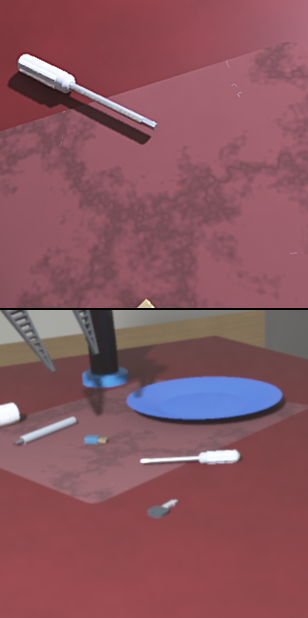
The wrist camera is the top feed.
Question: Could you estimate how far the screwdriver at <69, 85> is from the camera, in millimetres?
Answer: 288

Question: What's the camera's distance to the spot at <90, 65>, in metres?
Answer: 0.305

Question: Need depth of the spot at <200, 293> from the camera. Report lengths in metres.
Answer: 0.223

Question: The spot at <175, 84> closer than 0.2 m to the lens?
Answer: No.

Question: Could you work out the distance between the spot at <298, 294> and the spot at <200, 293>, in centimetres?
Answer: 5.2

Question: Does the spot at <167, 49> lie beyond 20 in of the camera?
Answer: No.

